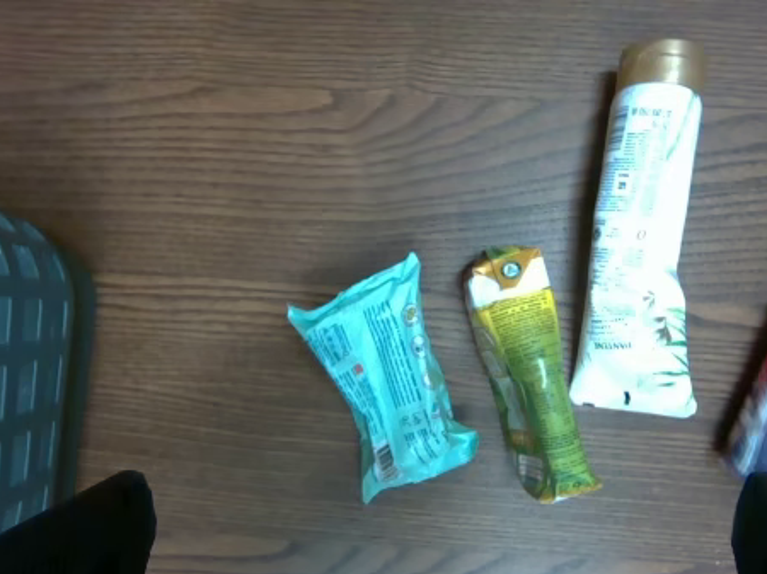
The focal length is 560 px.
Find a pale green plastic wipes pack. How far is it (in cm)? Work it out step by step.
Position in the image: (365, 332)
Endpoints: (352, 287), (431, 477)
Apparent size = √((431 − 352)² + (477 − 287)²) = 206 px
Real size ≈ 12.0 cm
Depth = focal length × real size ÷ apparent size = 560 × 12.0 ÷ 206 = 32.6 cm
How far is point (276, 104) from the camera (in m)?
0.35
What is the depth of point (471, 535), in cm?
34.6
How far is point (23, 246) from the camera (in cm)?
27.8
